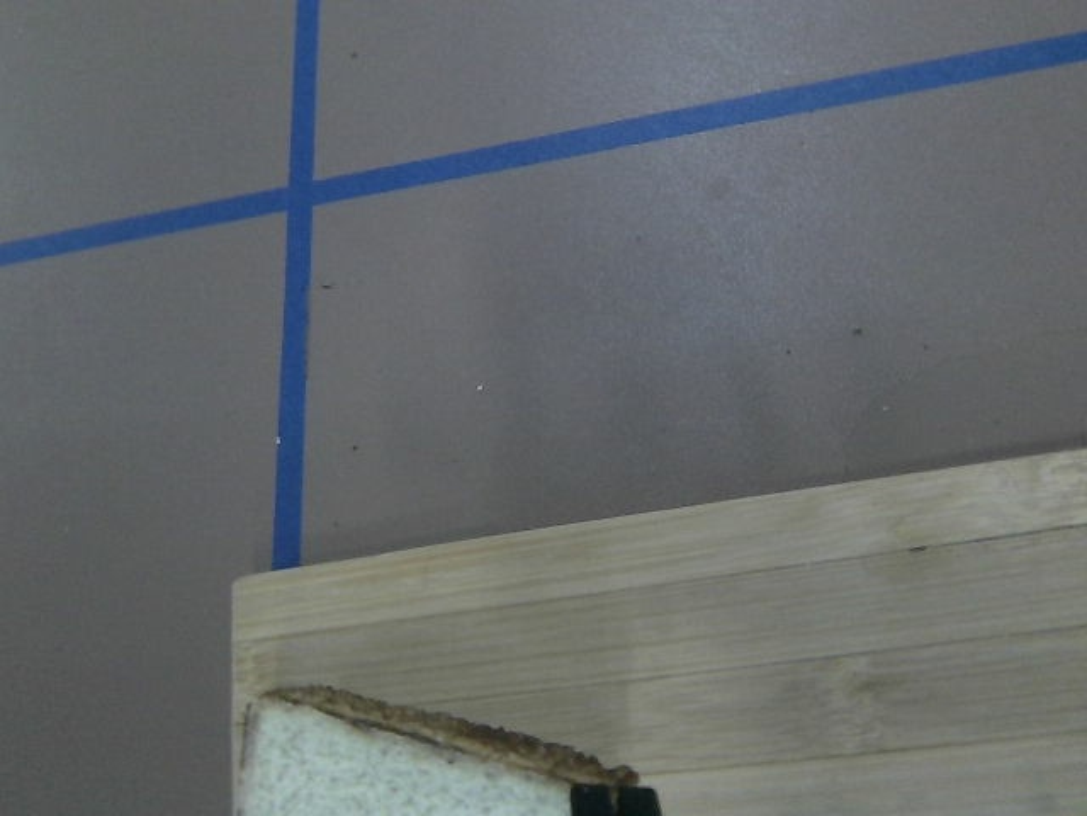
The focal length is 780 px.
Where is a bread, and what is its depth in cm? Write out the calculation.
Pixel: (326, 752)
Opposite edges: (243, 751), (576, 751)
Size in the image = 576 − 243 = 333 px
Physical size ≈ 8.3 cm
Depth = focal length × physical size ÷ size in the image = 780 × 8.3 ÷ 333 = 19.4 cm
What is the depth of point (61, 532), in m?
0.281
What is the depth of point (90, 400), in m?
0.293
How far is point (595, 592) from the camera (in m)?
0.216
